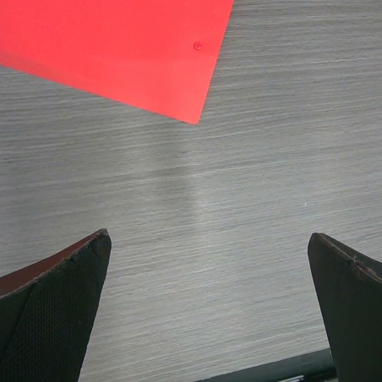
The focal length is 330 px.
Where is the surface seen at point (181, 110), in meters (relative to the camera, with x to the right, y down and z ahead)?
(-0.008, -0.080, 0.338)

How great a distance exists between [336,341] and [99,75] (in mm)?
303

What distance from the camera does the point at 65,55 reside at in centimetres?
32.3

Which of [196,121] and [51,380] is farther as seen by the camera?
[196,121]

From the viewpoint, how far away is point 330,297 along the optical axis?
119mm

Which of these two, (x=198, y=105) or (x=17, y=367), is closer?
(x=17, y=367)

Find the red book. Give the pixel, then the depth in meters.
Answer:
(92, 34), 0.322 meters

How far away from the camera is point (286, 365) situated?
36.9cm

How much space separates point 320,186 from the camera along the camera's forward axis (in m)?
0.365

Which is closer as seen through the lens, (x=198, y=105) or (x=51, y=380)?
(x=51, y=380)

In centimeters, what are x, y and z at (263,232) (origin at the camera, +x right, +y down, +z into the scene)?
(8.0, 4.6, 35.9)

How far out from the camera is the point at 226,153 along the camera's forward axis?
0.350 meters

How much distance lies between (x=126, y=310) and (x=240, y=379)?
15.1 cm

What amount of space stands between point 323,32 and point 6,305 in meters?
0.394

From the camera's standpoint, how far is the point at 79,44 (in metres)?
0.323

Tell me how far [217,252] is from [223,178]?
0.261ft

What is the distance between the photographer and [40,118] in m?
0.326

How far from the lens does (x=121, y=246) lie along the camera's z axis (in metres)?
0.340
